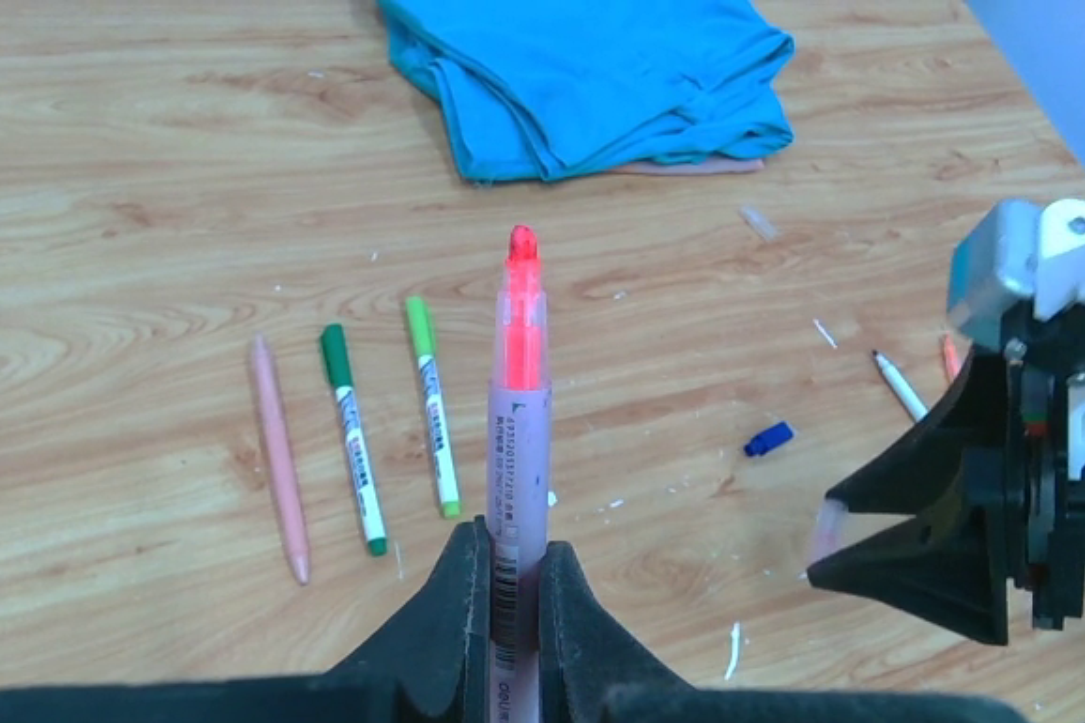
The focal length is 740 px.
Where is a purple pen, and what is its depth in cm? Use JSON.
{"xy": [520, 385], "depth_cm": 12.0}
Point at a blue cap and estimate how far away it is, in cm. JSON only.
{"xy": [776, 436], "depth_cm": 46.8}
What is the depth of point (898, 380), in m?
0.517
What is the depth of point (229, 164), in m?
0.474
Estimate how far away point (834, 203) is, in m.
0.587
